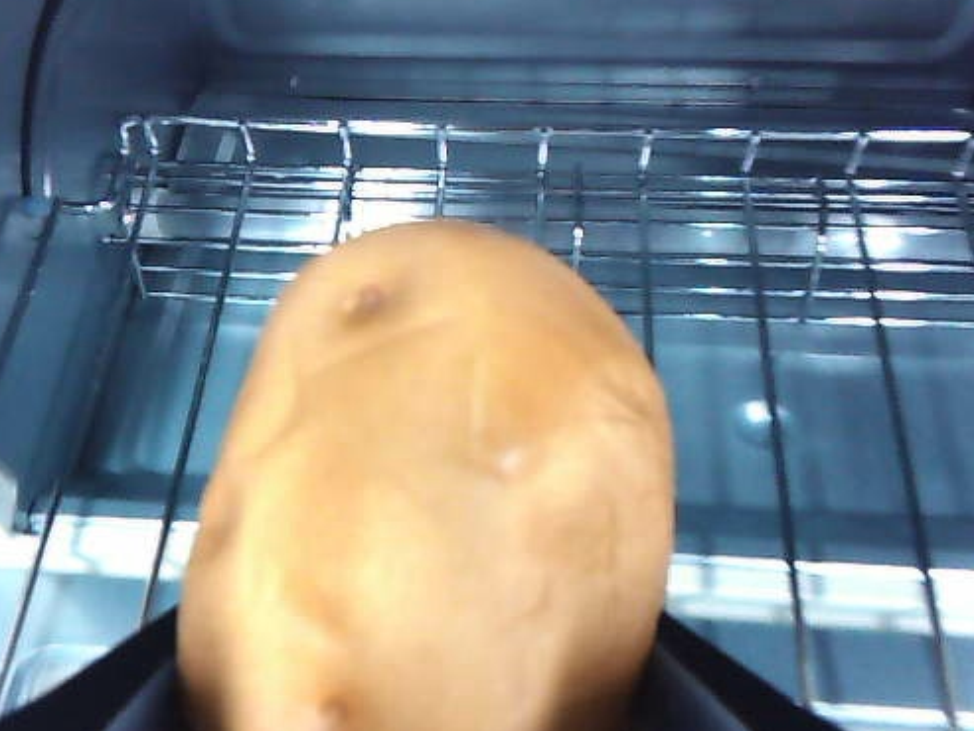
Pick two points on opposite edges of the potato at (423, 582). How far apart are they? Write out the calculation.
Real span ≈ 5.2 cm
Edges: (200, 527), (652, 640)
Apparent span = sqrt((652 - 200)^2 + (640 - 527)^2) = 466 px
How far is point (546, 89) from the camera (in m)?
0.309
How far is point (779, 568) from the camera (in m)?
0.204
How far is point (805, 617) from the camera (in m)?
0.208
